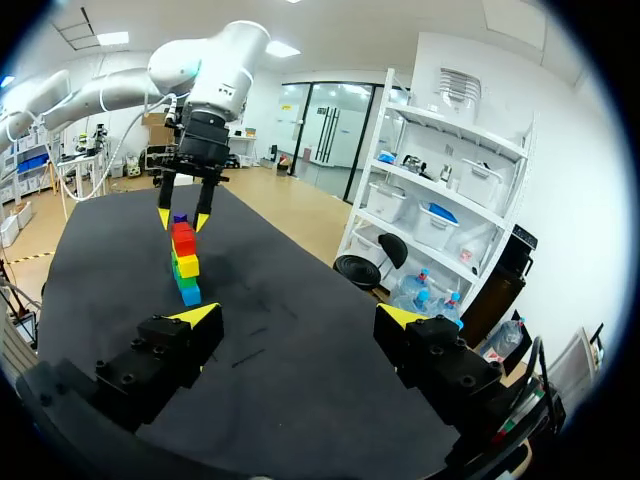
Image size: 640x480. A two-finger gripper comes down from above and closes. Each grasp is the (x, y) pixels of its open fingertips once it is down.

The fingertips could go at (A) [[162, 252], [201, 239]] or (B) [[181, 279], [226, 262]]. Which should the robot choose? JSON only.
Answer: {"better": "A", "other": "misses"}

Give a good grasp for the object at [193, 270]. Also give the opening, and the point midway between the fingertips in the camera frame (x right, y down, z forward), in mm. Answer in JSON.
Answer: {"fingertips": [[169, 252], [199, 246]], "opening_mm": 56, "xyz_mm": [-204, 26, 311]}

